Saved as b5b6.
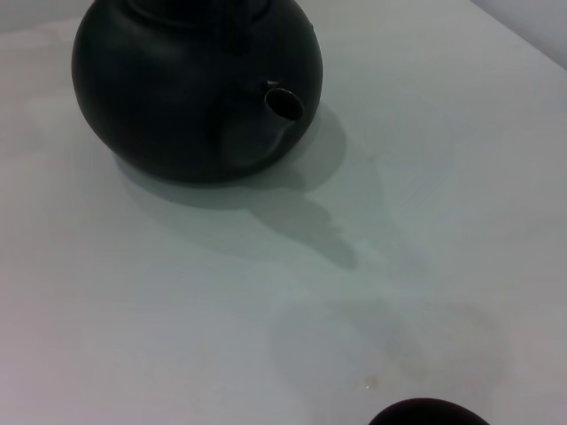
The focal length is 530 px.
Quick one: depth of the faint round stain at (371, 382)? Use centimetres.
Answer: 22.0 centimeters
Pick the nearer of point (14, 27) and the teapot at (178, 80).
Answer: The teapot at (178, 80)
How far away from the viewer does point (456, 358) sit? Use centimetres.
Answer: 23.0 centimeters
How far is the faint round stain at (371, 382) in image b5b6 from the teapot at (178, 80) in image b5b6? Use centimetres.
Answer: 15.1 centimeters
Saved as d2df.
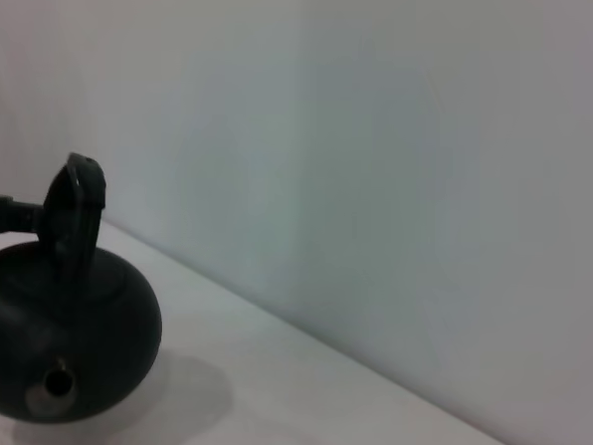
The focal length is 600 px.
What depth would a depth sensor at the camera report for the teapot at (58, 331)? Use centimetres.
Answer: 32.4 centimeters
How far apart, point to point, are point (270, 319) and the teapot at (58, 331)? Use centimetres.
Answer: 26.7 centimeters
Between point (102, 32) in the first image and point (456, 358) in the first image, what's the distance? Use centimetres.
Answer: 21.0 centimeters
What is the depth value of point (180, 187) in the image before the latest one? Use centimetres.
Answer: 29.7 centimeters
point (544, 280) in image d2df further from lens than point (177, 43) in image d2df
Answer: No
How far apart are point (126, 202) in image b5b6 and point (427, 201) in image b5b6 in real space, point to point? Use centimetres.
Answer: 16.4 centimeters
